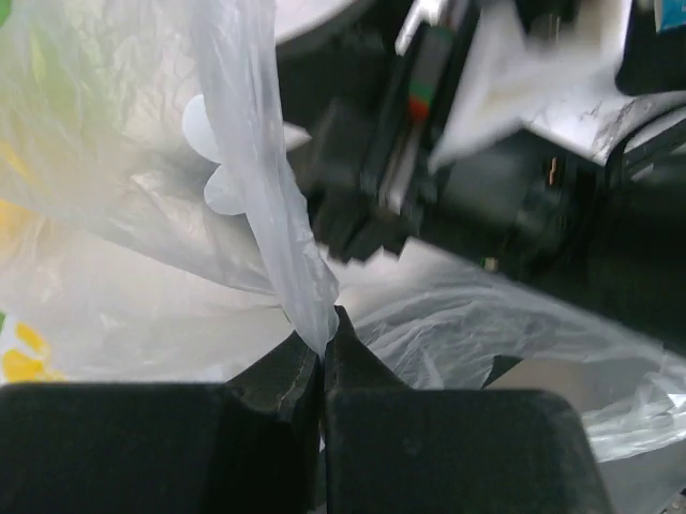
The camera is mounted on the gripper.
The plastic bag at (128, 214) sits 26.9 centimeters from the camera.
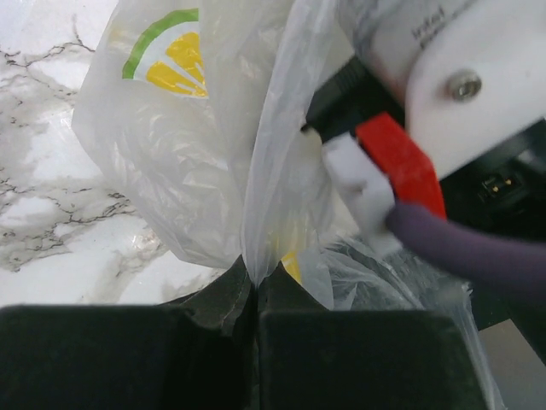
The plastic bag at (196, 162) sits 25.0 centimeters from the camera.
